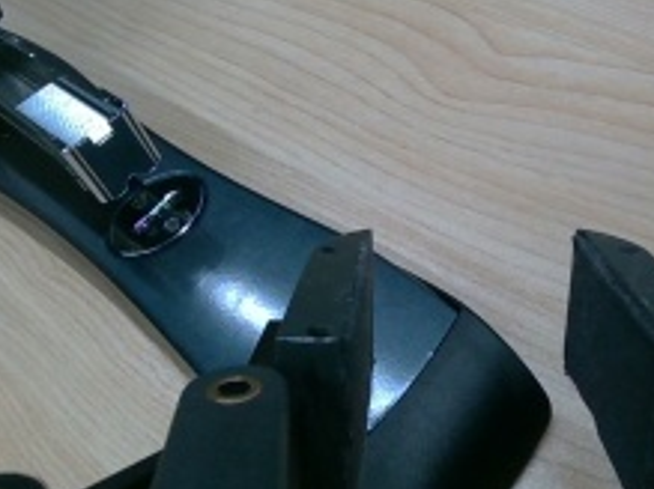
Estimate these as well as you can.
Between the spot at (x=338, y=404) and the spot at (x=356, y=84), the lens is nearest to the spot at (x=338, y=404).
From the viewpoint of this photo, the spot at (x=562, y=126) is 18.0 centimeters away.
Between the spot at (x=425, y=132) and the spot at (x=419, y=392), the object deeper in the scene is the spot at (x=425, y=132).
Out of the spot at (x=294, y=93) and the spot at (x=210, y=269), closest to the camera is the spot at (x=210, y=269).
The estimated distance from the spot at (x=338, y=404) to the spot at (x=425, y=132) is 13.2 centimeters.
